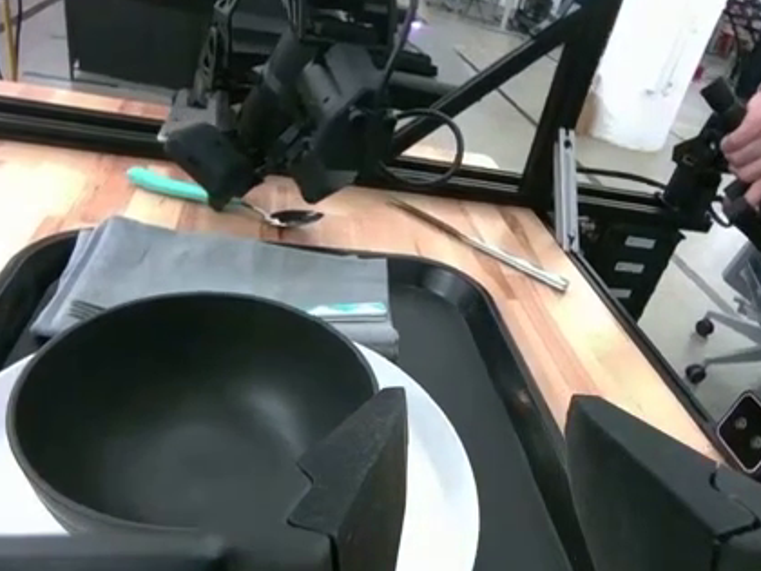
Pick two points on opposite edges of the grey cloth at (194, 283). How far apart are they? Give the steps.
True size ≈ 24.5 cm
Edges: (62, 275), (387, 296)
Size in the image = √((387 − 62)² + (296 − 275)²) = 326 px
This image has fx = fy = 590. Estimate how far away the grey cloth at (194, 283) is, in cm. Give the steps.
Depth = focal length × true size ÷ size in the image = 590 × 24.5 ÷ 326 = 44.3 cm
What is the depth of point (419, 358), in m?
0.464
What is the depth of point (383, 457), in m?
0.078
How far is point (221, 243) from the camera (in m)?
0.502
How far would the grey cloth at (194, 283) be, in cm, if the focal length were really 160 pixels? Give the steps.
Depth = focal length × true size ÷ size in the image = 160 × 24.5 ÷ 326 = 12.0 cm
